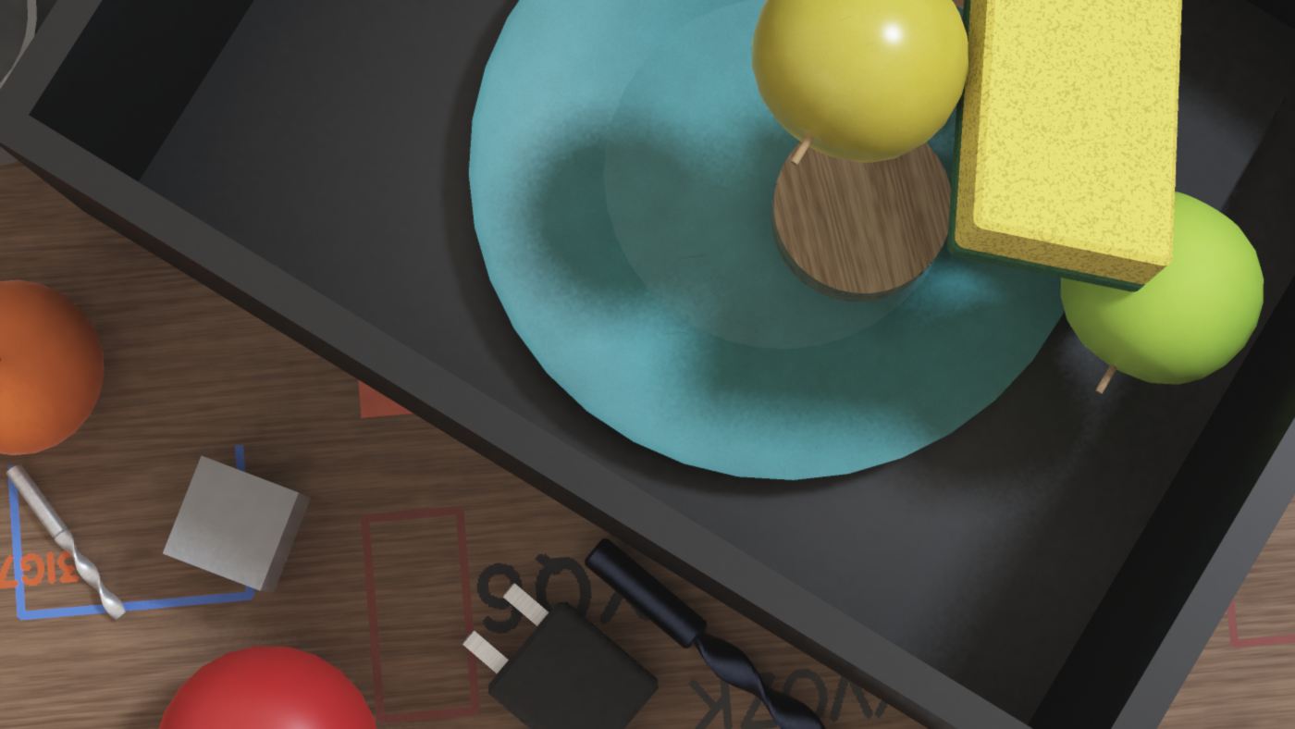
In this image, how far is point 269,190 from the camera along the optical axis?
1032 mm

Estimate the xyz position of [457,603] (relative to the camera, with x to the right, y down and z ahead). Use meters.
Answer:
(-0.068, 0.086, 1.020)

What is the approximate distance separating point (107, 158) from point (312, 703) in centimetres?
20.0

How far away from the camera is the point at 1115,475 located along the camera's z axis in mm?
1023

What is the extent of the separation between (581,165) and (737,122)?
0.059 metres

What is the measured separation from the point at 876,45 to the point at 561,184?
0.634 feet

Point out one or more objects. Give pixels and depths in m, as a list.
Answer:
- plate [689, 265]: 1.026 m

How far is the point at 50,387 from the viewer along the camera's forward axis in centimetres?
97.6

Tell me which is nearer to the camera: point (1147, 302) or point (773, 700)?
point (1147, 302)

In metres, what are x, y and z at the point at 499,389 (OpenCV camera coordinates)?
(-0.054, 0.009, 1.025)

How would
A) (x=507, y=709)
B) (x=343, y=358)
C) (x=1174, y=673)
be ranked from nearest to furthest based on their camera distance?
(x=1174, y=673) < (x=343, y=358) < (x=507, y=709)

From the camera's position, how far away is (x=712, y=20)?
1.034 m

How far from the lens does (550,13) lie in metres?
1.022

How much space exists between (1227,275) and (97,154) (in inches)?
14.89

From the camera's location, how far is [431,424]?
1022 mm

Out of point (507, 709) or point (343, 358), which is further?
point (507, 709)

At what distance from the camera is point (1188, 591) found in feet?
2.816

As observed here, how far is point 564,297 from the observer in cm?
101.5
